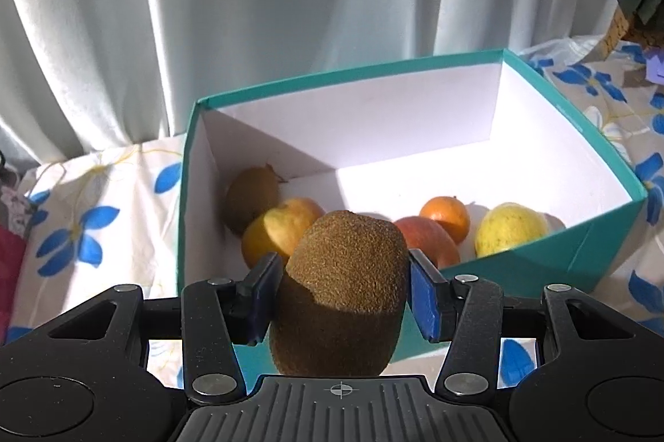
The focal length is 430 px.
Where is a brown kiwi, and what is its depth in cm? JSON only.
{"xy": [341, 288], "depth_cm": 11.5}
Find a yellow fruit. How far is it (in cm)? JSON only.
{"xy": [510, 228], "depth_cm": 27.4}
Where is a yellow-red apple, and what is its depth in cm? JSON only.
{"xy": [281, 235], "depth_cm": 28.1}
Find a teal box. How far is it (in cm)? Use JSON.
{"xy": [589, 254], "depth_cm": 23.8}
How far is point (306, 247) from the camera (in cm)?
12.5
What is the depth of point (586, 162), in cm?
28.3
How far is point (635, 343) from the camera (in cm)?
6.1
